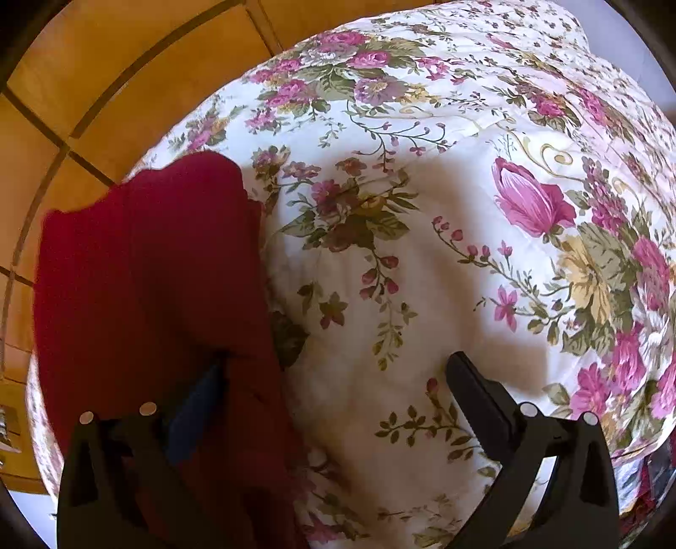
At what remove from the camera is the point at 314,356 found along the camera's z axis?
122mm

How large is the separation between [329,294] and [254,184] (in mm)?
109

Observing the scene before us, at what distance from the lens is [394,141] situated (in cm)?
15.7

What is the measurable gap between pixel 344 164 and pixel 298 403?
0.475 ft

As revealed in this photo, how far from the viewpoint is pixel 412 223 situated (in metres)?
0.131

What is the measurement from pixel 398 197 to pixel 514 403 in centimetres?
11.9

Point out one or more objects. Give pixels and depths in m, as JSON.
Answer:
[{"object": "bed", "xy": [423, 296], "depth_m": 0.118}]

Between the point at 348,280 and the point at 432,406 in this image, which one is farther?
the point at 348,280

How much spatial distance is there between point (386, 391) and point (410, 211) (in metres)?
0.093

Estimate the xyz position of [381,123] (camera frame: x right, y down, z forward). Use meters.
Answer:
(0.033, -0.121, 0.169)

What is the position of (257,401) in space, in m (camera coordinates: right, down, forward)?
(-0.036, 0.053, 0.104)

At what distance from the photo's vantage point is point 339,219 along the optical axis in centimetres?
14.4

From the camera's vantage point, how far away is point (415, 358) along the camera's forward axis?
0.110m

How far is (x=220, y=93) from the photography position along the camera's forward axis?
0.847 feet

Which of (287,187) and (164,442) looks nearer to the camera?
(164,442)

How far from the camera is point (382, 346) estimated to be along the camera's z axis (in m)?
0.115

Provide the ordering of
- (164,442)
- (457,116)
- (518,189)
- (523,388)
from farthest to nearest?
(457,116) → (518,189) → (523,388) → (164,442)

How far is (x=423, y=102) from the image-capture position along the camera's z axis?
0.173 meters
